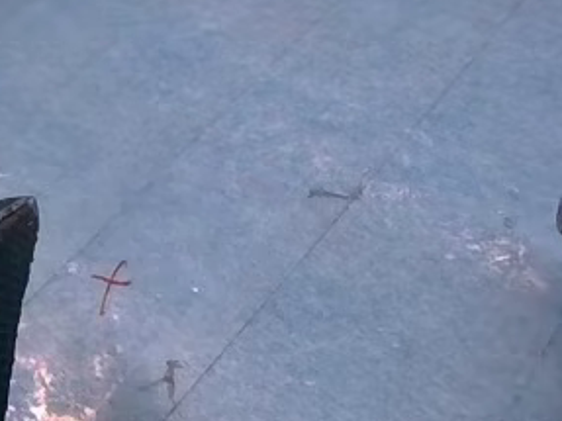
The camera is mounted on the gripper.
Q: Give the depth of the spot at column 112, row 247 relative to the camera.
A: The camera is 14.5 cm from the spot at column 112, row 247.
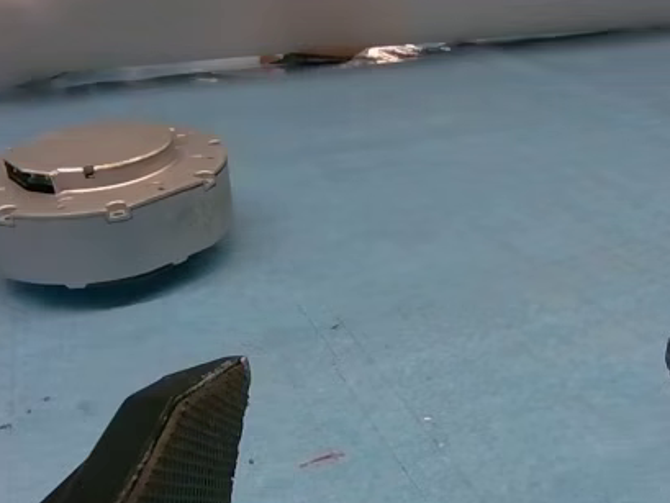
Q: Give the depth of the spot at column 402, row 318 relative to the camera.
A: The camera is 25.4 cm from the spot at column 402, row 318.
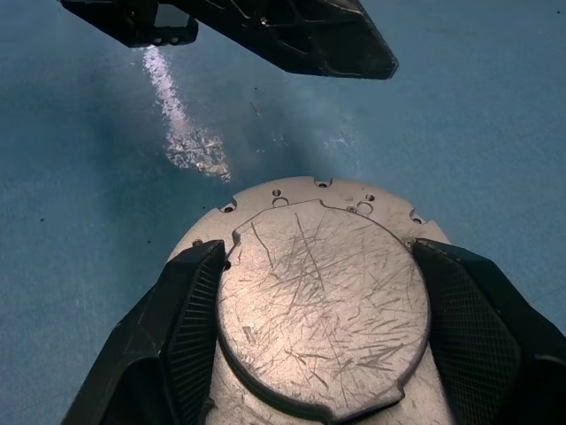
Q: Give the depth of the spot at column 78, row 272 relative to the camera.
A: The camera is 14.2 cm from the spot at column 78, row 272.
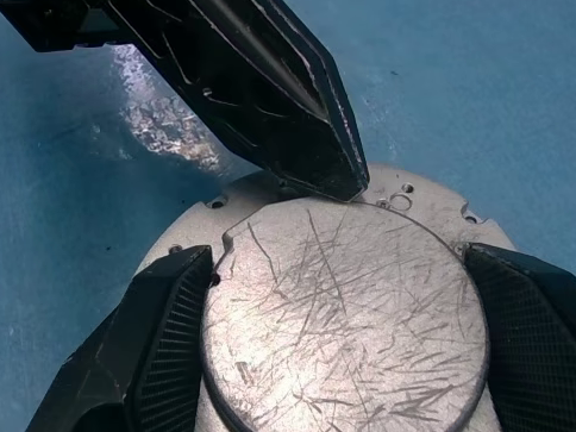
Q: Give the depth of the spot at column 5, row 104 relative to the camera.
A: The camera is 18.0 cm from the spot at column 5, row 104.
